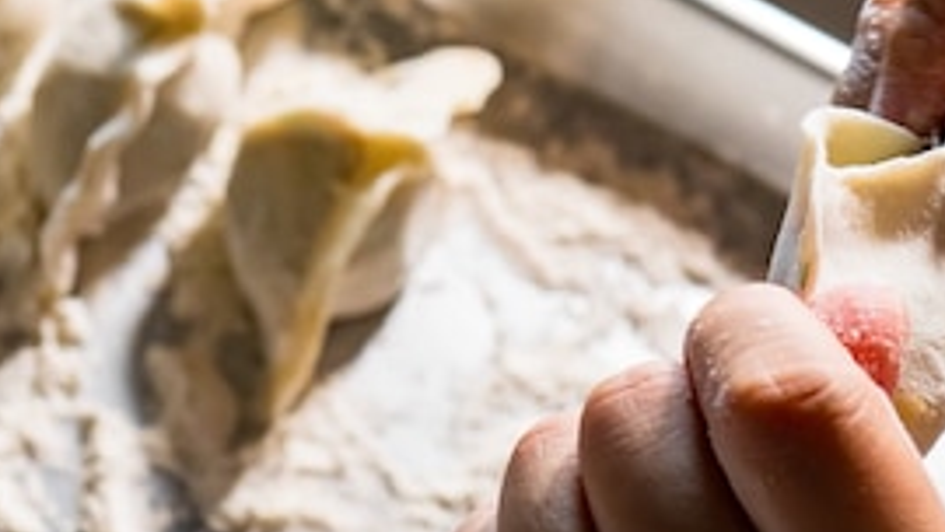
Query: How wide is the dumpling at pixel (337,201) from the gripper's point of view? Give it in inches.
Result: 1.5 in
Query: What's your best estimate of how long the dumpling at pixel (337,201) is? Give it in inches.
Result: 3.1 in
Query: So how far away from us is the dumpling at pixel (337,201) in this picture? Give it in inches.
Result: 30.2 in
